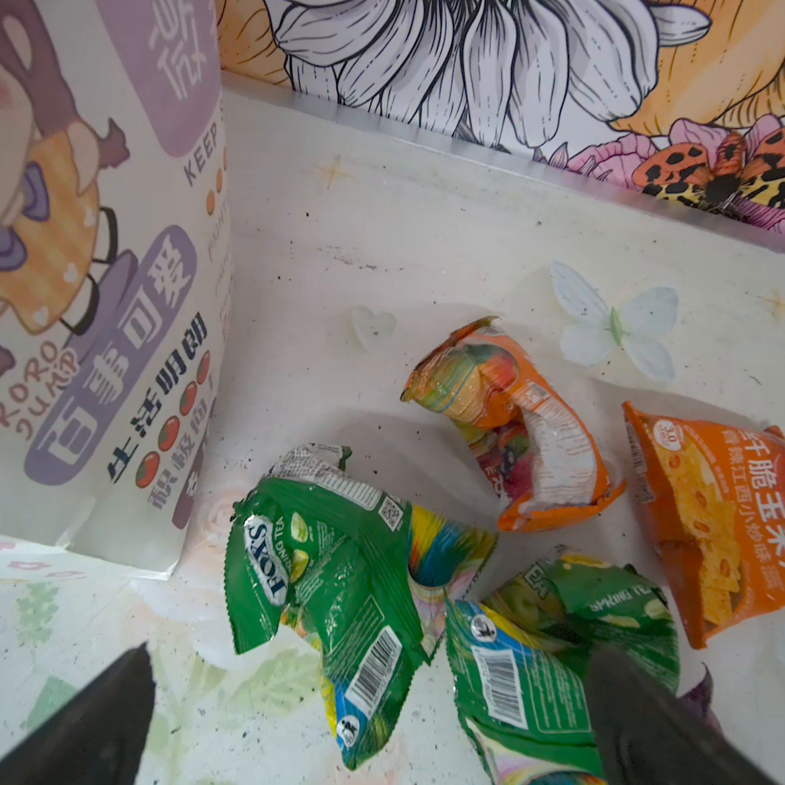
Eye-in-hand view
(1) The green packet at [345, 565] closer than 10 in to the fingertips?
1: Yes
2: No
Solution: 1: Yes
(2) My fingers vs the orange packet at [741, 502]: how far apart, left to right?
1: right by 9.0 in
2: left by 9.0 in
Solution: 1: right by 9.0 in
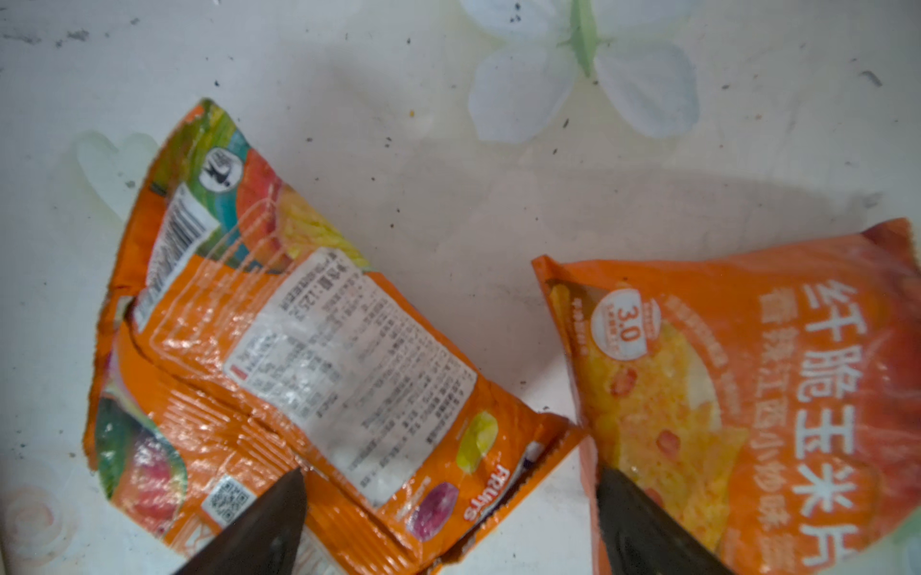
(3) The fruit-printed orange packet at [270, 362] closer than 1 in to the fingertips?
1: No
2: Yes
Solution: 1: No
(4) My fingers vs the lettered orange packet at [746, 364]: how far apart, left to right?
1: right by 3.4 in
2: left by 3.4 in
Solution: 1: right by 3.4 in
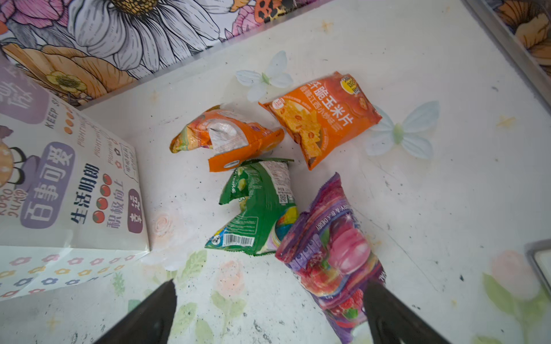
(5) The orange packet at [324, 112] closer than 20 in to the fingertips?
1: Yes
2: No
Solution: 1: Yes
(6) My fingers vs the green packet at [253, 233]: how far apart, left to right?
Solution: Left by 0.7 in.
